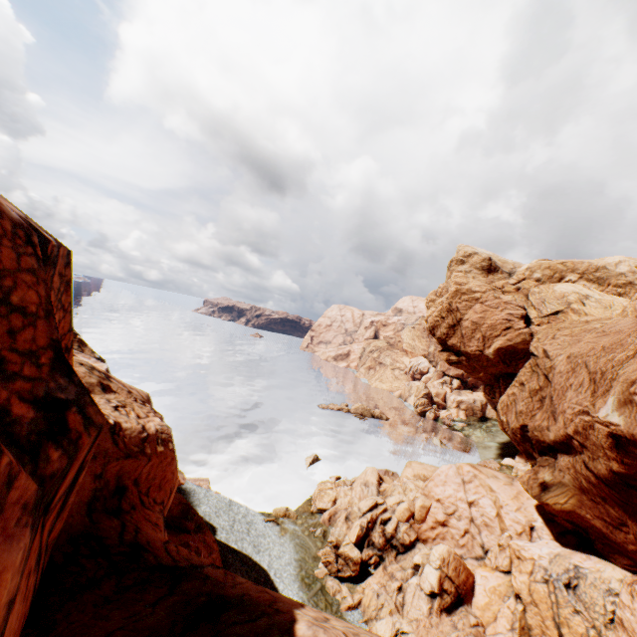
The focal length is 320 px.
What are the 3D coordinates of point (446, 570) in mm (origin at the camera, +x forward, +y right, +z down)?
(23844, 9575, 18889)

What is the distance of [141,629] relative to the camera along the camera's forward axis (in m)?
6.38

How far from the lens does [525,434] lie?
2531 cm

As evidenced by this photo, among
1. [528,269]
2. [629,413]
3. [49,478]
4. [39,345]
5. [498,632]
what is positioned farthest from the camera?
[528,269]

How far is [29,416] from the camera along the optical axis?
4.50m

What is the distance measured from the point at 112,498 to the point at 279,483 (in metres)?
33.3

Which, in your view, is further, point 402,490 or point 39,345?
point 402,490

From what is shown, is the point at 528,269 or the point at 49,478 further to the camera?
the point at 528,269

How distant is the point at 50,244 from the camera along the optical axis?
22.9 ft

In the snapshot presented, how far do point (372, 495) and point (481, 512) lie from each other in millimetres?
10381

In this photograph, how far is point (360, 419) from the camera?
72.2 meters

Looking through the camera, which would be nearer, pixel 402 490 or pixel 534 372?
pixel 534 372

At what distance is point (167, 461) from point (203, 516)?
20.6 meters

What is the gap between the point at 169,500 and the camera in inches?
559

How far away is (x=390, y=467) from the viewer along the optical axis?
5153 cm

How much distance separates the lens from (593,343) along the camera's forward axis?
20922 mm

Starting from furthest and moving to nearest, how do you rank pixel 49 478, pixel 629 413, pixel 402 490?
pixel 402 490
pixel 629 413
pixel 49 478

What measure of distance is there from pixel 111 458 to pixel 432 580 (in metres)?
24.7

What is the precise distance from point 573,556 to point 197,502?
3059cm

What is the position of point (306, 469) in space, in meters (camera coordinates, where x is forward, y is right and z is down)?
(45.03, -1.76, 21.32)

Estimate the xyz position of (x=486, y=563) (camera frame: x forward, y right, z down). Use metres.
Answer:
(26.22, 13.81, 20.20)

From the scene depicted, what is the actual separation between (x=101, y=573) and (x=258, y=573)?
21.7 m

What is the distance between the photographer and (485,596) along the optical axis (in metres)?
23.6
